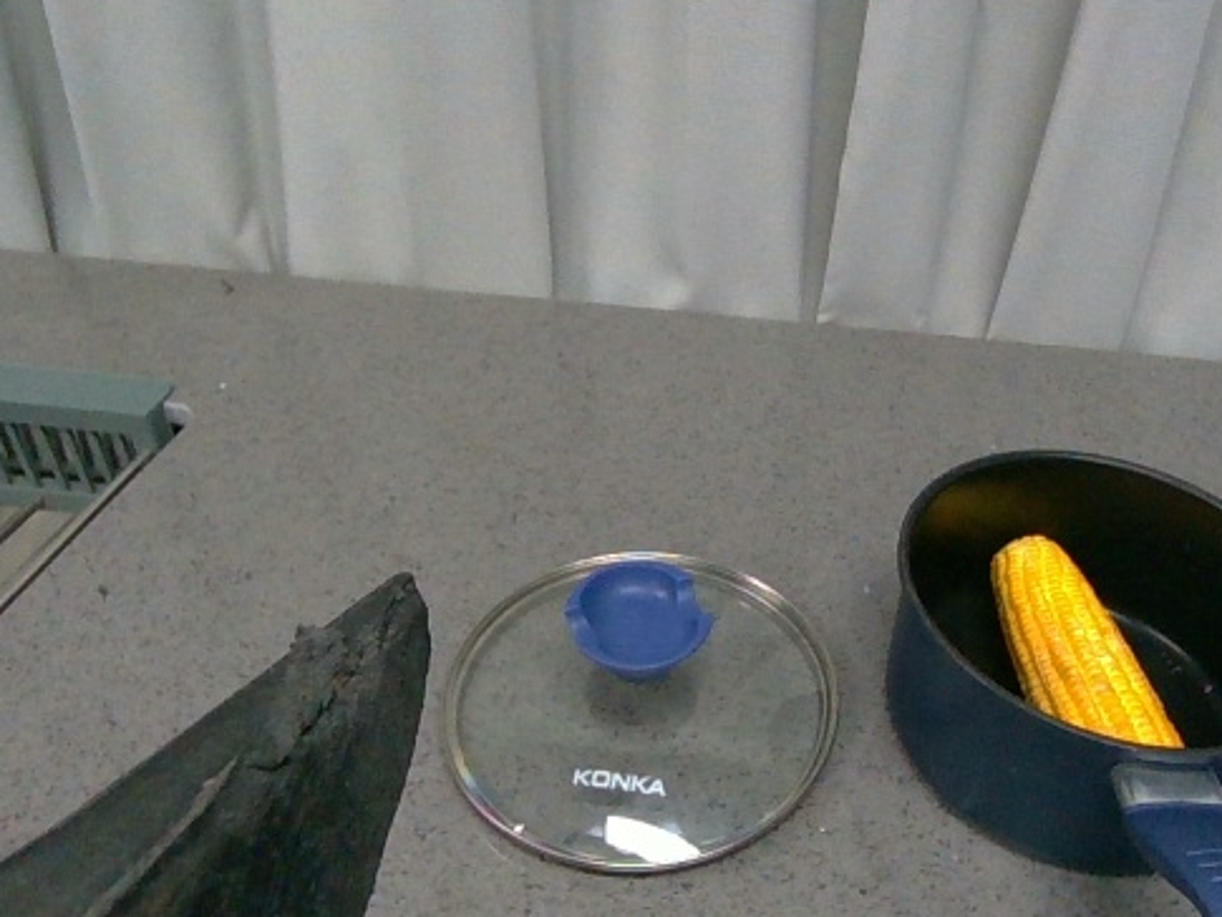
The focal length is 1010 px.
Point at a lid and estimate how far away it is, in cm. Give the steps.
Pixel: (641, 711)
Edges: (444, 714), (837, 714)
Apparent size = 837 − 444 = 393 px
Actual size ≈ 16.7 cm
Distance from the camera = focal length × actual size / apparent size = 1010 × 16.7 / 393 = 42.9 cm
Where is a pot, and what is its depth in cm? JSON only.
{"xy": [1054, 779], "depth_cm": 35.1}
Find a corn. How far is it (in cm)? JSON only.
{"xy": [1079, 646], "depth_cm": 39.8}
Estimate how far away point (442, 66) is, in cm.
66.0
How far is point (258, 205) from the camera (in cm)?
74.5
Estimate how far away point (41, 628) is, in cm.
45.6
